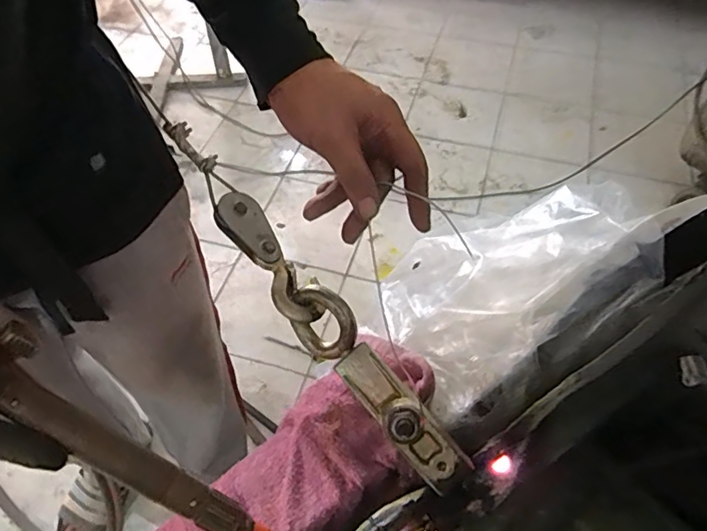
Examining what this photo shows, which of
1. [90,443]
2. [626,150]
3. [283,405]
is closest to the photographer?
[90,443]

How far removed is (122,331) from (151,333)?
0.035m

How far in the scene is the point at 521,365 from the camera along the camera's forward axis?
0.471 metres

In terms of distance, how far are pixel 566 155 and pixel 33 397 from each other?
1809 mm

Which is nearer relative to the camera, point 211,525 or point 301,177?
point 211,525

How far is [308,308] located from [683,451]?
1.715ft

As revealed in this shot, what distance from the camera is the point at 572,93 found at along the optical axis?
1932mm

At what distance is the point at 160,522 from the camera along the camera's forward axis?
1.066 meters

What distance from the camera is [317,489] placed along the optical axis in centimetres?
48.5

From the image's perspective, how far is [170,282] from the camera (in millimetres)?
571

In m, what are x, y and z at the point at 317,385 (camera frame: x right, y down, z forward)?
(-0.038, 0.128, 0.560)

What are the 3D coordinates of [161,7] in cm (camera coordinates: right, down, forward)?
(-84.7, -114.2, 232.3)

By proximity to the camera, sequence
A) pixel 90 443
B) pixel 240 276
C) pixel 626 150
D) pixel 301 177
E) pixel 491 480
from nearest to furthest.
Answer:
pixel 90 443 → pixel 491 480 → pixel 240 276 → pixel 301 177 → pixel 626 150

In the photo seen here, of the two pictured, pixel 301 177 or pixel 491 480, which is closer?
pixel 491 480

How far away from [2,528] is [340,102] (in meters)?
1.224

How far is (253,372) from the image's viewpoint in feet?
4.258

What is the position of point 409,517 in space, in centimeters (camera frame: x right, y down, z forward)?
(4.7, 21.2, 44.2)

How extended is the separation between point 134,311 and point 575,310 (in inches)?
17.23

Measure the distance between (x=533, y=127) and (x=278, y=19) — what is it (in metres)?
1.745

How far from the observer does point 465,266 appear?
570 mm

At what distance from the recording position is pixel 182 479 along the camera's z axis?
0.368m

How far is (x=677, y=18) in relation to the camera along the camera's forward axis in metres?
1.976

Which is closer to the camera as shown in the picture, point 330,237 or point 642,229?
point 642,229
